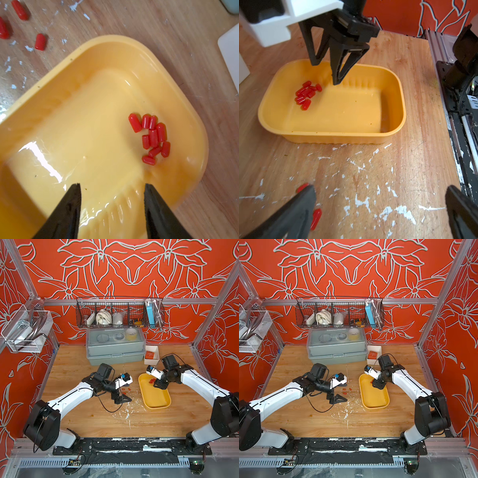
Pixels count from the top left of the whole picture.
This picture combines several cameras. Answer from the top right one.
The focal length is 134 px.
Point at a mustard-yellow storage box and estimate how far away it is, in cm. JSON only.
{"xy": [330, 138], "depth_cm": 23.1}
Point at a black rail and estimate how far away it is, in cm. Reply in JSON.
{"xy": [470, 145], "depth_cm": 31.7}
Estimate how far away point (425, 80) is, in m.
0.412
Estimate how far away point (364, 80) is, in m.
0.327
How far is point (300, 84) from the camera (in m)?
0.303
